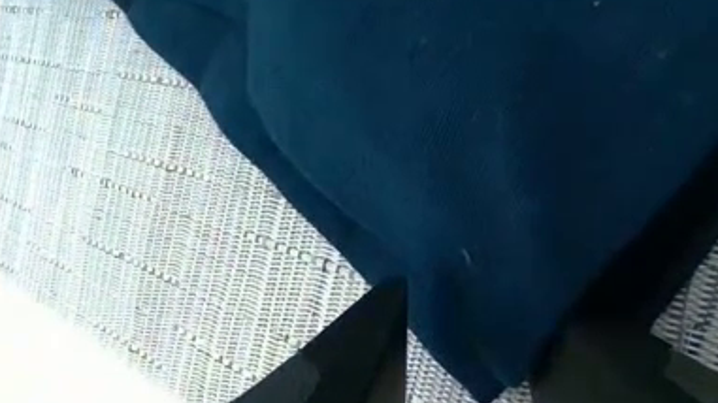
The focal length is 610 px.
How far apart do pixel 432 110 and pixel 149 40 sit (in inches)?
4.24

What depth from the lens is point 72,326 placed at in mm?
212

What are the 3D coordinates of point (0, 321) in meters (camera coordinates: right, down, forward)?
(-0.137, 0.046, 0.246)

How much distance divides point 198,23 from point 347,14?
63mm

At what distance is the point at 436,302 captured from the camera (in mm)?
110

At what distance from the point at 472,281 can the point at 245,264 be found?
0.07 metres

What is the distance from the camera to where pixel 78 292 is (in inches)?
8.30

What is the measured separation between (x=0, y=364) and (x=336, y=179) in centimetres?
18.7

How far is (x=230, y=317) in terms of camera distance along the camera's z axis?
161 millimetres

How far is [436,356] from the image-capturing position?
0.11 meters

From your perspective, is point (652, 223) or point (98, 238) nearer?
point (652, 223)

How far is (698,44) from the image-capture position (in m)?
0.09

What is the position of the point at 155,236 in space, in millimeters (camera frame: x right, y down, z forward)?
(-59, 10, 185)

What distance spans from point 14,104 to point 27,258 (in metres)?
0.07

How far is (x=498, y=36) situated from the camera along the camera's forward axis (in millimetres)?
104

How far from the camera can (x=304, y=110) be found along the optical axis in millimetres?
131

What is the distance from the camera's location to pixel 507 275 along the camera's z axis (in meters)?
0.10

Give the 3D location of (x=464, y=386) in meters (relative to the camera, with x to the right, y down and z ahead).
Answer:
(0.019, 0.034, 0.110)

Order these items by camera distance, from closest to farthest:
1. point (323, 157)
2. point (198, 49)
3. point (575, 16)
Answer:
point (575, 16) < point (323, 157) < point (198, 49)

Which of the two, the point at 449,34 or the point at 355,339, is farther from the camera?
the point at 449,34

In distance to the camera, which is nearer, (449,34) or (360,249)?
(449,34)

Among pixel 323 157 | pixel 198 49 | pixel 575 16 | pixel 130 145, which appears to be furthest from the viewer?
pixel 130 145

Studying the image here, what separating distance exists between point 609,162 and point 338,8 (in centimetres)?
6.3
